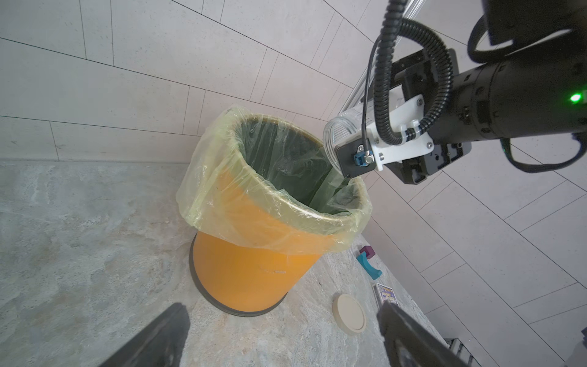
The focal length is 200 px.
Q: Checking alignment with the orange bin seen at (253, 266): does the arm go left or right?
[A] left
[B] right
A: [A]
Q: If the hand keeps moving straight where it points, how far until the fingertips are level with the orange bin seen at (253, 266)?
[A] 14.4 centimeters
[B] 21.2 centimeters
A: [A]
